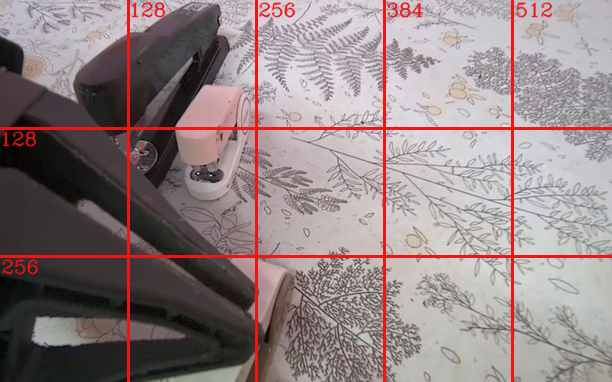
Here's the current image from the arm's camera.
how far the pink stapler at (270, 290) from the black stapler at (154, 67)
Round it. 0.13 meters.
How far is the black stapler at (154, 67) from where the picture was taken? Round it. 0.19 meters.
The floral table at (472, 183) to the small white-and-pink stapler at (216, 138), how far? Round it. 0.14 meters.
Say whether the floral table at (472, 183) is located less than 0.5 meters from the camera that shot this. Yep.
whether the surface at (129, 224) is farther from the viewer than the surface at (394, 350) Nope.
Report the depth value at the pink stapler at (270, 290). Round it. 0.14 meters.
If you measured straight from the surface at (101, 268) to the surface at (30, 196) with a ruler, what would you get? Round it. 0.02 meters.
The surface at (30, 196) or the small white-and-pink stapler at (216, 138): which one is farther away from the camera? The small white-and-pink stapler at (216, 138).
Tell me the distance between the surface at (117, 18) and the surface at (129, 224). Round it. 0.31 meters.
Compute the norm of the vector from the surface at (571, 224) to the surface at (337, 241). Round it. 0.12 meters.
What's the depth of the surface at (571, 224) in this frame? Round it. 0.20 meters.
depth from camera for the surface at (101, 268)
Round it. 0.07 meters.
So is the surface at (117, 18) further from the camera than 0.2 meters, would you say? Yep.
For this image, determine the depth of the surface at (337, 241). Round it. 0.19 meters.
